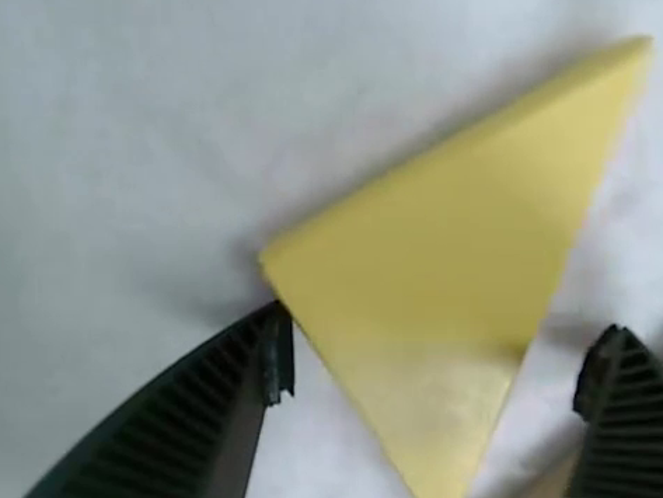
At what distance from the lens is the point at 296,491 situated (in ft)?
0.427

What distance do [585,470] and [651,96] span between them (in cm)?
5.9

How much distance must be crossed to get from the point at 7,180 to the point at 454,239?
0.251 ft

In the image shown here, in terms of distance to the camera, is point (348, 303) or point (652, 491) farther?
point (348, 303)

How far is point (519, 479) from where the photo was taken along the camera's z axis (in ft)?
0.419

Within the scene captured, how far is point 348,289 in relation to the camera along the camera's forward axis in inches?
4.29

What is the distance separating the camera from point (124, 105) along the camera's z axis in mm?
103

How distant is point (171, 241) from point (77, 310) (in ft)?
0.075

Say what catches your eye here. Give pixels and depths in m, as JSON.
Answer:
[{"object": "flat yellow wooden triangle", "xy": [452, 286], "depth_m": 0.109}]

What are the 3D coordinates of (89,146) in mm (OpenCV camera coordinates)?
(-41, -17, 106)

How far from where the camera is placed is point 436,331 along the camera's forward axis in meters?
0.112

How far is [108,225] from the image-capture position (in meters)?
0.110

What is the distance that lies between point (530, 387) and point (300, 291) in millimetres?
49

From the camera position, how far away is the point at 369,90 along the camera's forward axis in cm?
10.2

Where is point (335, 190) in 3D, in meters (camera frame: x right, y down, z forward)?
(0.001, -0.010, 0.108)

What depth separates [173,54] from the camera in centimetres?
10.0
